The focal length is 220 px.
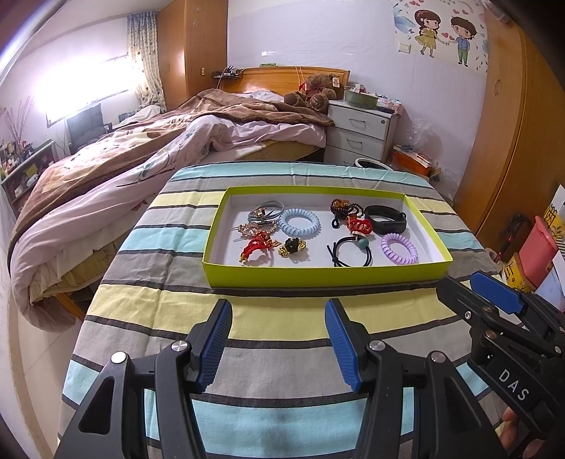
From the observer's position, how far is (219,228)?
25.2 centimetres

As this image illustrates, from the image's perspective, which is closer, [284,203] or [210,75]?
[284,203]

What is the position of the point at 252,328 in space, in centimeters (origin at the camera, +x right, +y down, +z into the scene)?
(-2.4, 7.1, 18.0)

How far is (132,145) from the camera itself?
831mm

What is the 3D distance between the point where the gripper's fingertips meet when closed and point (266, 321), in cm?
6.4

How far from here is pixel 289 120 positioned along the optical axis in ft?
3.450

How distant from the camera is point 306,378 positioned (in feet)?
0.488

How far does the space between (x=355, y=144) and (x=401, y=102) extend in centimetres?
60.2

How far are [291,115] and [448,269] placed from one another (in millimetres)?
1153

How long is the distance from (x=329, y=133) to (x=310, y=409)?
140.5 centimetres

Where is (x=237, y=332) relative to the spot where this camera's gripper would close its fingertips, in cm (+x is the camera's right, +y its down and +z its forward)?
(-3.7, 4.0, 4.5)

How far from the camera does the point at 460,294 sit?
99 mm

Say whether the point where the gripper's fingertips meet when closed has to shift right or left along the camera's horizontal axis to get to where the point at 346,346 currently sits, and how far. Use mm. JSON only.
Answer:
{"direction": "right", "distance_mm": 28}

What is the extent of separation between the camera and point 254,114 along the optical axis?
93.8 centimetres

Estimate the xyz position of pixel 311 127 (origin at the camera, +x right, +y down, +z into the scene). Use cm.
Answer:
(17.5, -66.4, 107.1)

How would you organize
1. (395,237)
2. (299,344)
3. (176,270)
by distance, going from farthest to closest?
1. (395,237)
2. (176,270)
3. (299,344)

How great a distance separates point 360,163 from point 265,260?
3.707 ft

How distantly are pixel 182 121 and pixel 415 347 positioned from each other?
1596 mm

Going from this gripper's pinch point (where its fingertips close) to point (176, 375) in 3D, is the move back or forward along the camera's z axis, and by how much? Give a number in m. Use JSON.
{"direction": "back", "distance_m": 0.072}

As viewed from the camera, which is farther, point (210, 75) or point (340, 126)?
point (210, 75)

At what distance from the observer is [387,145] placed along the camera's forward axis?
112.7cm

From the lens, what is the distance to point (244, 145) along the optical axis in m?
0.871

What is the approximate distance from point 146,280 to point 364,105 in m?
1.342

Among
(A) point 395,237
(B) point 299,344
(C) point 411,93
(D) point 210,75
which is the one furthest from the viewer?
(D) point 210,75

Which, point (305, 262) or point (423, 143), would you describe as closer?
point (305, 262)

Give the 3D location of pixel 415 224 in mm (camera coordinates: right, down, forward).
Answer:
(202, -35, 278)

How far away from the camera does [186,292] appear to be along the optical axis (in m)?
0.201
